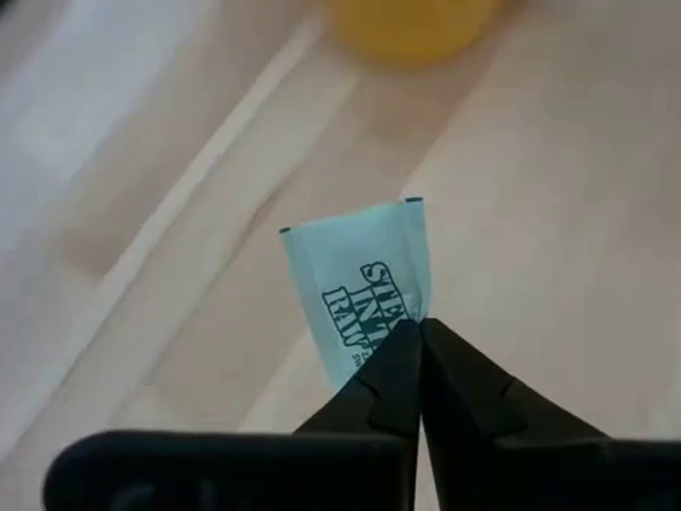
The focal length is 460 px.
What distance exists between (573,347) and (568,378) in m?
0.014

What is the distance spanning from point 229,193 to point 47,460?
14.6cm

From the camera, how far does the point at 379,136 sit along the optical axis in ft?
0.768

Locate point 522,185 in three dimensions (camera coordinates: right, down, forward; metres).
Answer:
(0.090, -0.035, 0.222)

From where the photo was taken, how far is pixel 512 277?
0.212 meters

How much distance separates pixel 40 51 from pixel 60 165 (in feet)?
0.238

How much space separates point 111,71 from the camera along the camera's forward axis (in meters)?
0.255

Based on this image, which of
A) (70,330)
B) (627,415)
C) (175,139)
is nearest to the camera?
(627,415)

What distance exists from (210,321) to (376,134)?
0.123m

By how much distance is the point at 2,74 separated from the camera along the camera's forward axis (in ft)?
0.851

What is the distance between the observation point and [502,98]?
235 millimetres

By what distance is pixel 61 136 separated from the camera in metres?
0.247

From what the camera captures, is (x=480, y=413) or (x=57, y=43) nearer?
(x=480, y=413)

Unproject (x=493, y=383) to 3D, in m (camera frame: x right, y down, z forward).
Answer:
(0.024, 0.020, 0.070)

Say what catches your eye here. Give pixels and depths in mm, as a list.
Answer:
- green-and-white paper stevia sachet (359, 290): 121 mm

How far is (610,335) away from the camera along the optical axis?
202 millimetres

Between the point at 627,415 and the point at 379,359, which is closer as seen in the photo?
the point at 379,359

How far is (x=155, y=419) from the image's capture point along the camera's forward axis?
0.683 feet
